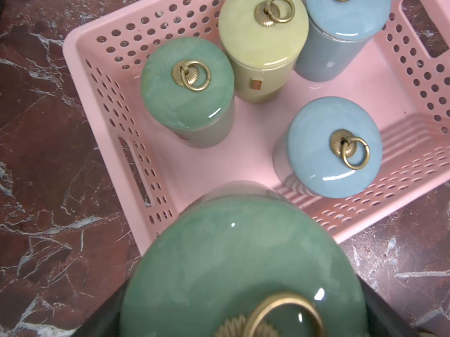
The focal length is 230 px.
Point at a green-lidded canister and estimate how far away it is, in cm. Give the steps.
Pixel: (187, 75)
Opposite edges: (141, 92), (233, 92)
Span in pixels = 233 - 141 = 92 px
Physical span ≈ 7.7 cm
Depth = focal length * physical span / span in pixels = 230 * 7.7 / 92 = 19.2 cm
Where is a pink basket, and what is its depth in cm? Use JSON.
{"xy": [445, 126], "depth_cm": 25.6}
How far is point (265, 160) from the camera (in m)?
0.272
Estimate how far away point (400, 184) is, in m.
0.215
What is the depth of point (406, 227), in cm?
26.7
